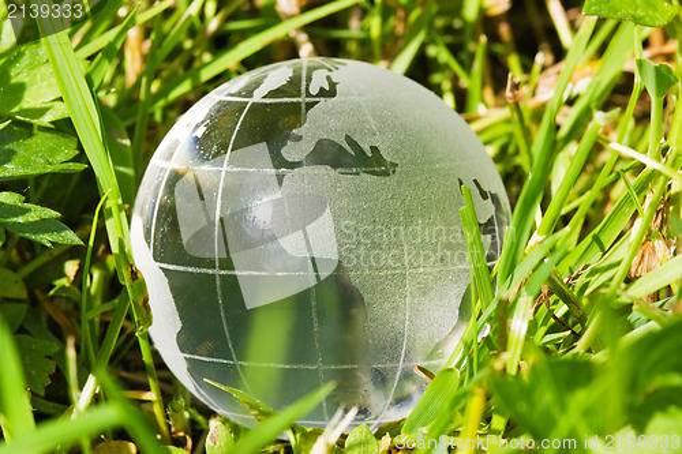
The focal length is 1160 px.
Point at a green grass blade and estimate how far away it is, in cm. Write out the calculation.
Pixel: (540, 160)
Edges: (502, 280), (587, 18)
Size in the image = sqrt((587 - 502)^2 + (280 - 18)^2) = 275 px
True size: about 4.5 cm
Distance from the camera = focal length * true size / size in the image = 1160 * 4.5 / 275 = 19.0 cm
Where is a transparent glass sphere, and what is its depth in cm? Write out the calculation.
Pixel: (313, 239)
Edges: (190, 389), (430, 92)
Size in the image = sqrt((430 - 190)^2 + (389 - 92)^2) = 382 px
True size: about 6.4 cm
Distance from the camera = focal length * true size / size in the image = 1160 * 6.4 / 382 = 19.4 cm
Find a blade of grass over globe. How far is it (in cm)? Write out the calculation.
Pixel: (277, 420)
Edges: (229, 451), (334, 385)
Size in the image = sqrt((334 - 229)^2 + (451 - 385)^2) = 124 px
True size: about 1.6 cm
Distance from the camera = focal length * true size / size in the image = 1160 * 1.6 / 124 = 15.0 cm
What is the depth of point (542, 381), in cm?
15.2
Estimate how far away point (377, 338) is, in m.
0.191
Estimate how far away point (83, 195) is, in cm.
24.5
